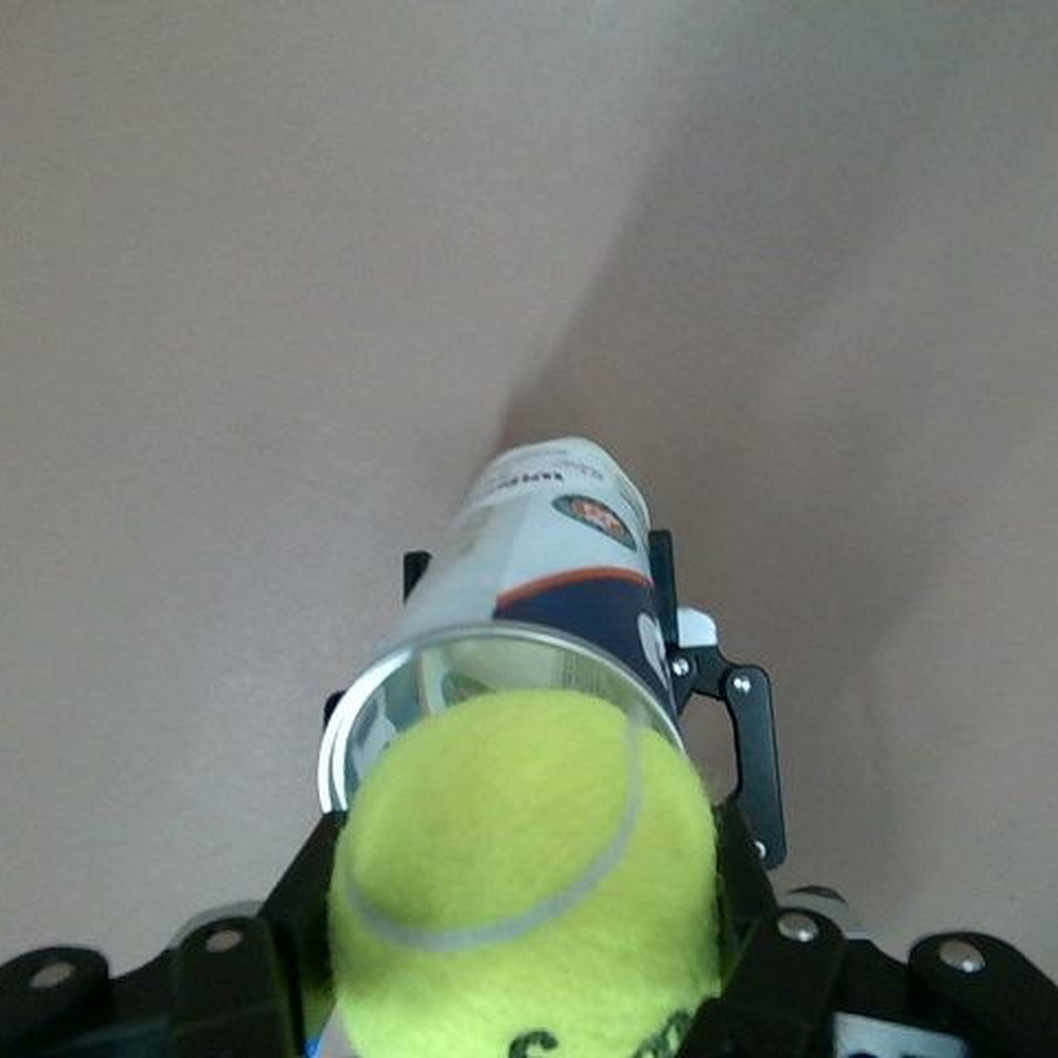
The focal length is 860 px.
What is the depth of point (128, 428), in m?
0.355
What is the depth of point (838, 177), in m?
0.327
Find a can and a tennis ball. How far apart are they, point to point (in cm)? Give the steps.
Can: at (536, 596), depth ≈ 18.3 cm
Tennis ball: at (523, 891), depth ≈ 11.8 cm
Gap in the image plane ≈ 3.6 cm
Depth gap = 18.3 - 11.8 = 6.5 cm
Total distance = √(gap in the image plane² + depth gap²) = √(3.6² + 6.5²) = 7.4 cm
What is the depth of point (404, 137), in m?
0.320
